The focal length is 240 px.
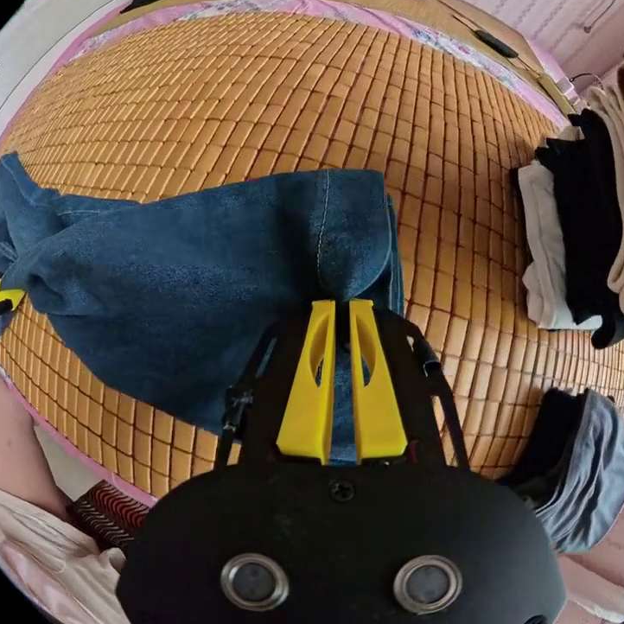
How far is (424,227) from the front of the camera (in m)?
0.240

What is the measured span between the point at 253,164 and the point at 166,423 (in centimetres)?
29.2

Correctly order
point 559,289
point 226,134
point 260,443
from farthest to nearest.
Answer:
point 226,134 > point 559,289 > point 260,443

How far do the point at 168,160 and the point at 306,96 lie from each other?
203 mm

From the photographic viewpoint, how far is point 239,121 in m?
0.253

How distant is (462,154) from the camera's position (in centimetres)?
25.3

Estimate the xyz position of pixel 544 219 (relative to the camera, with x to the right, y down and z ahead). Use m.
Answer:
(0.294, -0.118, 0.202)

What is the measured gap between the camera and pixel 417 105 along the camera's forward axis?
260mm

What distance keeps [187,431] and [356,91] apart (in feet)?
1.567

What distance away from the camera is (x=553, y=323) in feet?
0.642

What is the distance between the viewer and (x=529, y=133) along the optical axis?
0.265m

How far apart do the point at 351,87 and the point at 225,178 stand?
0.237m

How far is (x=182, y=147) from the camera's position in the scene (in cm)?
25.0

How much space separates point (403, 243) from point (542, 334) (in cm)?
23.3

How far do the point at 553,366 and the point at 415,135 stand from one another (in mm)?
377

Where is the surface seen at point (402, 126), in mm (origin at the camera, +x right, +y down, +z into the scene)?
(115, -251, 255)

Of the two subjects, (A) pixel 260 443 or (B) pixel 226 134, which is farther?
(B) pixel 226 134

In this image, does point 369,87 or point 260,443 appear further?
point 369,87

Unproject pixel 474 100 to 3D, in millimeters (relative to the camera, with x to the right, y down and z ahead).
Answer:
(280, -382, 266)

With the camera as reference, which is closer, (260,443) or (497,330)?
(260,443)

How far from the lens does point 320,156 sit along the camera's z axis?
246 mm

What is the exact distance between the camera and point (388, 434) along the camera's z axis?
0.201 feet

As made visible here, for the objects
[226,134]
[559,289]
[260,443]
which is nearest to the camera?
[260,443]
